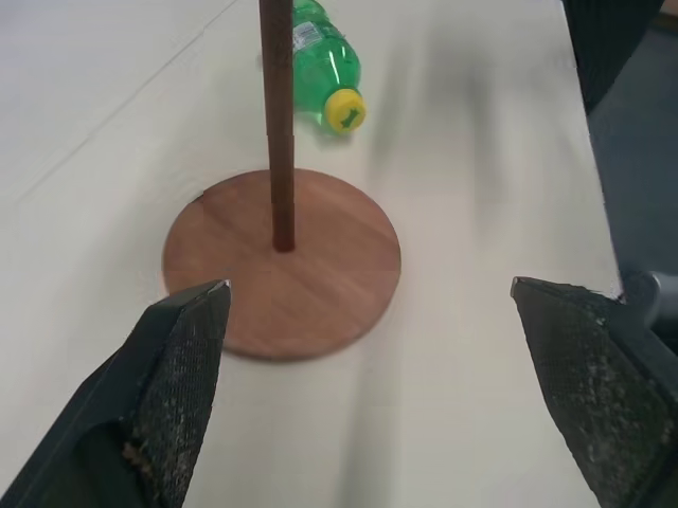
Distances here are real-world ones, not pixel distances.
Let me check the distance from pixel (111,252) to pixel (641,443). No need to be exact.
0.27 m.
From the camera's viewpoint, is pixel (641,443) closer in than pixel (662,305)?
Yep.
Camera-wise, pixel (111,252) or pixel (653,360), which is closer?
Pixel (653,360).
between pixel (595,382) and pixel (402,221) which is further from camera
Pixel (402,221).
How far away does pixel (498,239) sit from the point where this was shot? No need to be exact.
0.28 m.
